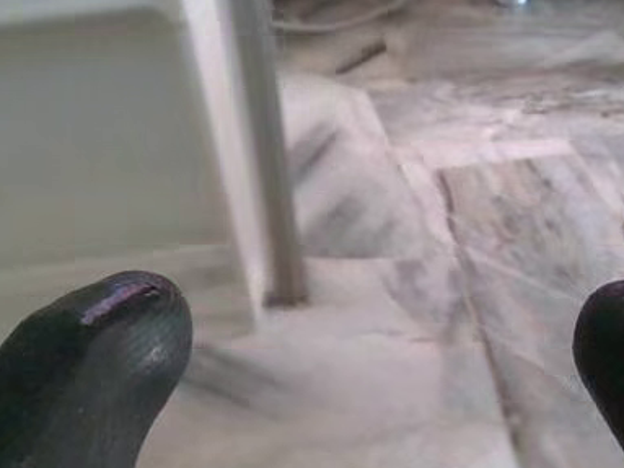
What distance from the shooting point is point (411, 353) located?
983 millimetres

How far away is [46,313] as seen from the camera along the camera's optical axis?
0.08 meters

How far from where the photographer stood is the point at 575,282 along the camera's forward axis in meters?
1.07

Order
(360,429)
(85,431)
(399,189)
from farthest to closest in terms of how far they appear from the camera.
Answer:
(399,189) > (360,429) > (85,431)

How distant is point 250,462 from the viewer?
87.1cm

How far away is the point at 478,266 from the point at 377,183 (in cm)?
28.8

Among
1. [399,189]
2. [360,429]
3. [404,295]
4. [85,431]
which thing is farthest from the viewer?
[399,189]

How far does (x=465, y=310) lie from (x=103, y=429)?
3.307 ft

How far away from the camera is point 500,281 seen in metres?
1.09

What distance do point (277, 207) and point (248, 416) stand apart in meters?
0.32

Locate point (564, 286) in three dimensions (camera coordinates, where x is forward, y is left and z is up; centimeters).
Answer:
(106.9, -41.5, -8.6)

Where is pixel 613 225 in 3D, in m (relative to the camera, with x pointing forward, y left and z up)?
(1.175, -0.545, 0.015)

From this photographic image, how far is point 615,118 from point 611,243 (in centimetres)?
42.9

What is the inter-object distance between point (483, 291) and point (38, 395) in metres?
1.05

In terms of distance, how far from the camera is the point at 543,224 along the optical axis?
3.897ft

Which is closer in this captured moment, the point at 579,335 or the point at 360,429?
the point at 579,335

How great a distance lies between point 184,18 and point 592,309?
483 millimetres

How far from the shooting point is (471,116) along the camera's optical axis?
1.47 m

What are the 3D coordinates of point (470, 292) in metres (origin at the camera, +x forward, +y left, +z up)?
(1.070, -0.258, -0.096)

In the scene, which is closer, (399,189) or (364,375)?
(364,375)

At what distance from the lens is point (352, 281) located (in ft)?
3.62

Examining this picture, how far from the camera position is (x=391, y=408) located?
0.92 metres
